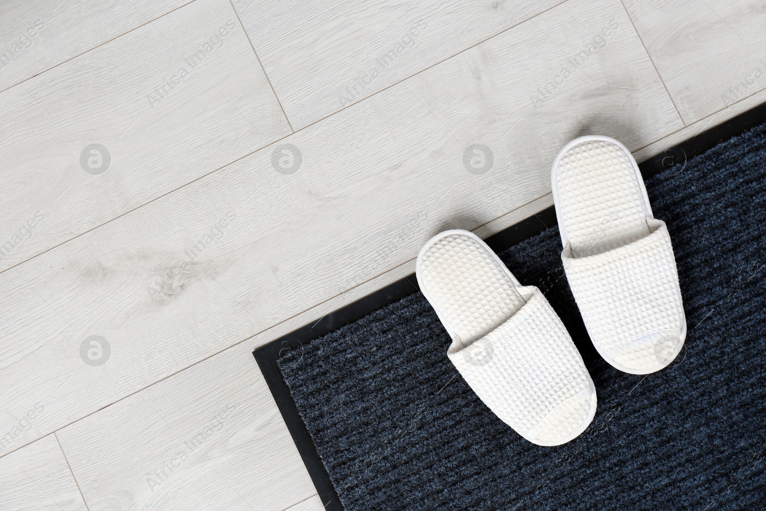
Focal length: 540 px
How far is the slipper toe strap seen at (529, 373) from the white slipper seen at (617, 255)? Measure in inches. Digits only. 6.5
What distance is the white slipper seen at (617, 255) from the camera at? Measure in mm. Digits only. 597
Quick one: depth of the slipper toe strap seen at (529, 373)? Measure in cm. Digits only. 61.3
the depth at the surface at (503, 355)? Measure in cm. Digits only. 61.1
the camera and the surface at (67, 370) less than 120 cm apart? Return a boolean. True
